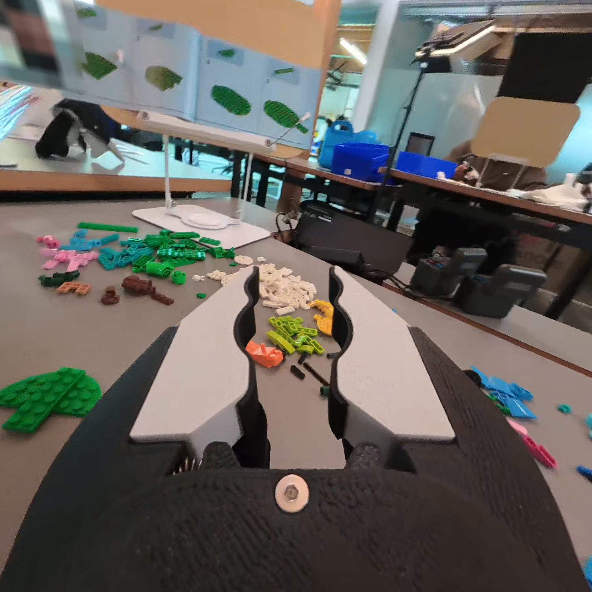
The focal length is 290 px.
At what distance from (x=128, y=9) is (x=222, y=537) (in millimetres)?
624

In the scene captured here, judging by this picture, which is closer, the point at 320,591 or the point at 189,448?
the point at 320,591

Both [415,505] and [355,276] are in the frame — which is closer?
[415,505]

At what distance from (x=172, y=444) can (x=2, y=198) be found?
64.1 centimetres

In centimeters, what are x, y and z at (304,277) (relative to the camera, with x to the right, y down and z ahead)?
(1.4, -2.8, 44.4)

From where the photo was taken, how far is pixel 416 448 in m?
0.061

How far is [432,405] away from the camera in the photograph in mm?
69

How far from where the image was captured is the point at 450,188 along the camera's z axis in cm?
144.3

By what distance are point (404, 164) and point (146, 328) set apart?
73.47 inches

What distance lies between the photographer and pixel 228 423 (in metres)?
0.069

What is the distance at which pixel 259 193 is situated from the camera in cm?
253.2

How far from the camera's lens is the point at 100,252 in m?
0.381

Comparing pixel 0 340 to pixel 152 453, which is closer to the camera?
pixel 152 453

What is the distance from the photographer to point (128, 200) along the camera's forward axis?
0.605 meters

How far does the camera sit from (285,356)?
274 millimetres

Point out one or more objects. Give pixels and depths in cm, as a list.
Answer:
- white stand (204, 223): 53.6 cm
- green rounded plate (44, 398): 18.3 cm
- instruction booklet (193, 77): 44.2 cm
- white bricks (286, 285): 38.0 cm

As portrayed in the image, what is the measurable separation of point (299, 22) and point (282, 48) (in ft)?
0.162

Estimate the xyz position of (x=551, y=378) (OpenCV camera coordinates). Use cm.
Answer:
(29.7, 9.6, 33.6)
